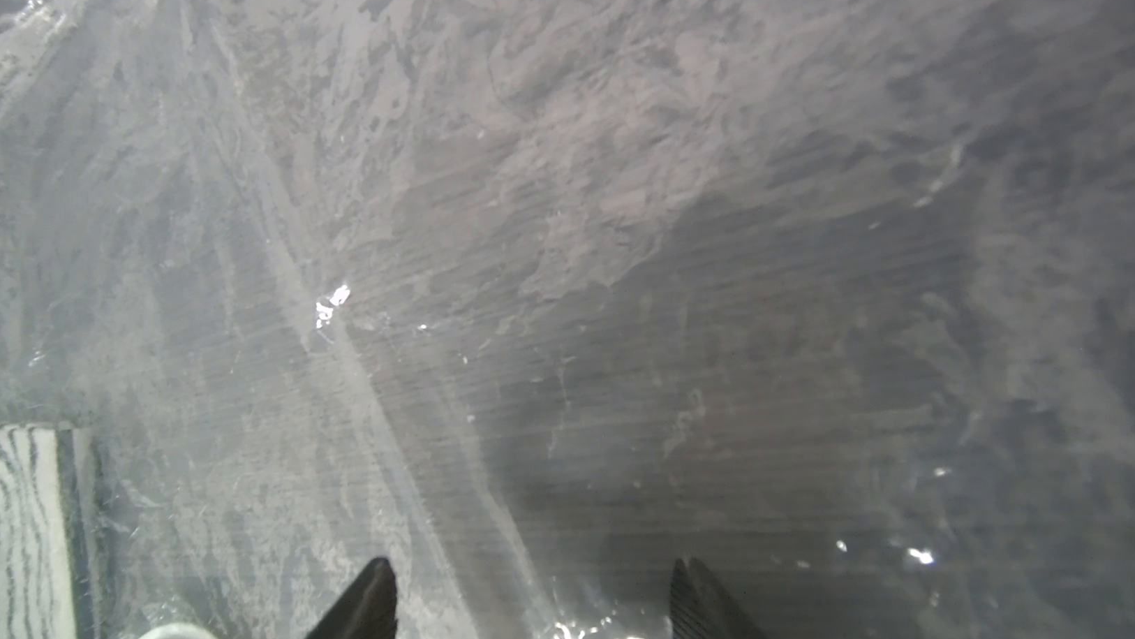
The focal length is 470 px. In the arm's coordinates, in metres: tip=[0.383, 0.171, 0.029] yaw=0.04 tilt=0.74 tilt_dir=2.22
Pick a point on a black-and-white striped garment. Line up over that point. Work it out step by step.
Black-and-white striped garment: pixel (7, 607)
Spot straight below the gripper: (574, 560)
Gap right in the picture ≈ -0.277 m
Gap up in the picture ≈ -0.061 m
Picture right, in the arm's axes = (cos(yaw), sin(yaw)) = (cos(0.04), sin(0.04)) = (0.999, 0.040)
Picture up, in the arm's axes = (-sin(yaw), cos(yaw)) = (-0.040, 0.999)
Move = gap right × picture right + gap up × picture up = -0.277 × (0.999, 0.040) + (-0.061) × (-0.040, 0.999) = (-0.274, -0.072) m
Goal = tip + move = (0.383, 0.171) + (-0.274, -0.072) = (0.109, 0.099) m
Length of the move = √((-0.274)² + (-0.072)²) = 0.283 m
Lined up to begin with (within 0.02 m)? 0.283 ≥ 0.02, so no
